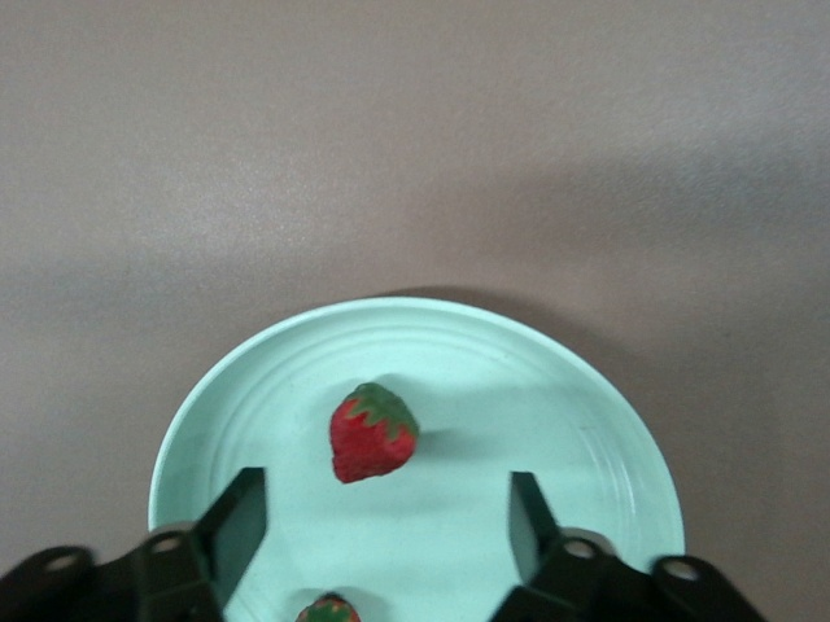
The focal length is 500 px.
Is the Euclidean distance from the gripper fingertips to the small red strawberry at x=372, y=428 at most 5.4 centimetres? Answer yes or no.
=> Yes.
In camera-relative terms, what left/right, up/down and forward/back movement carries the mint-green plate at x=410, y=543 to the position of the small red strawberry at x=372, y=428?
=> Left by 1.3 centimetres / up by 5.4 centimetres / back by 2.9 centimetres.
